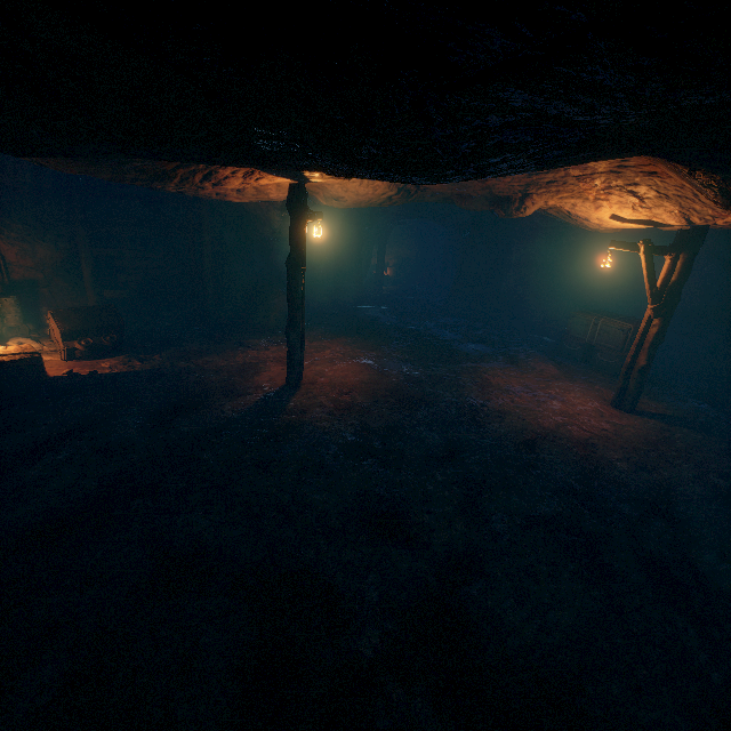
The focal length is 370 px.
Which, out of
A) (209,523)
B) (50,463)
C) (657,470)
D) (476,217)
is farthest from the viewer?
(476,217)

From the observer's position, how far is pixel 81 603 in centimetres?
399

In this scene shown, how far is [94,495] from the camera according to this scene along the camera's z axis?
17.9ft

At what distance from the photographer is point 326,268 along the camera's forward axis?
1834 cm

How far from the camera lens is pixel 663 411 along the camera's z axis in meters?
10.0

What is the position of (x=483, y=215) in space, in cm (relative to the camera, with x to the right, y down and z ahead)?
(529, -672, 1636)

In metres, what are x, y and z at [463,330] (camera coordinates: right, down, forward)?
(4.30, -1.53, 16.09)

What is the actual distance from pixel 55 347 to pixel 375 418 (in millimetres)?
9215

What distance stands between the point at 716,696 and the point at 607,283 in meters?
15.7

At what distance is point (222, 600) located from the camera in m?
4.10

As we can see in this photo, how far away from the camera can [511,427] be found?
8.41m

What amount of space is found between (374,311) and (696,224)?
462 inches

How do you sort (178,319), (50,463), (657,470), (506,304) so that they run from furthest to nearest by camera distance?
(506,304) → (178,319) → (657,470) → (50,463)

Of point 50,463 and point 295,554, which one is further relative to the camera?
point 50,463

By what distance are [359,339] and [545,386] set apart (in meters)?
6.31

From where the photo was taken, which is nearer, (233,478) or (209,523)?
(209,523)

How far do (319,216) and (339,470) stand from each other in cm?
634

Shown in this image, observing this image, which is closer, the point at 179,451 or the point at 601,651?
the point at 601,651

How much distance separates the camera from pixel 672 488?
689cm

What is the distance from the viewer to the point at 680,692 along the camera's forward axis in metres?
3.69

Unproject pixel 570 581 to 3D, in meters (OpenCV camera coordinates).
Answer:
(2.67, 2.82, 4.76)

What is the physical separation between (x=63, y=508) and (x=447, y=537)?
5439 mm

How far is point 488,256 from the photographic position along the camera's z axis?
680 inches
